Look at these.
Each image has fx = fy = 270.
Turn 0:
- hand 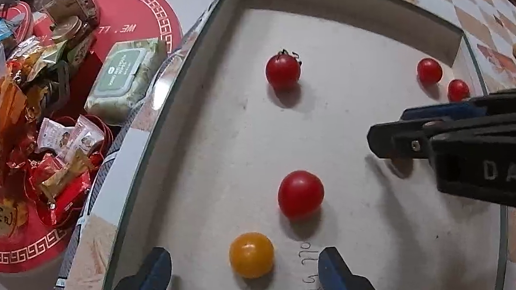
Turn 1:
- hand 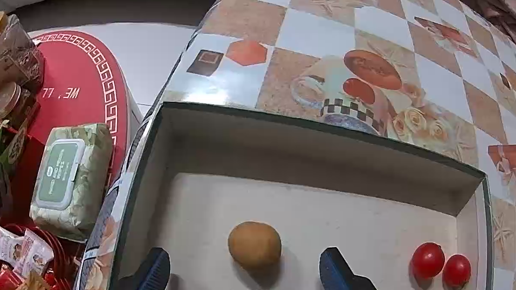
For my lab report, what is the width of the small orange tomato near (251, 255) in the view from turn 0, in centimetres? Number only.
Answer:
2.1
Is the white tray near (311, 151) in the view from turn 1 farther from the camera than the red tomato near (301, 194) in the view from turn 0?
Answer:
yep
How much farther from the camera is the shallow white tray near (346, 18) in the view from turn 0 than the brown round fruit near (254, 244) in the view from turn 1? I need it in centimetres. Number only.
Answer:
7.0
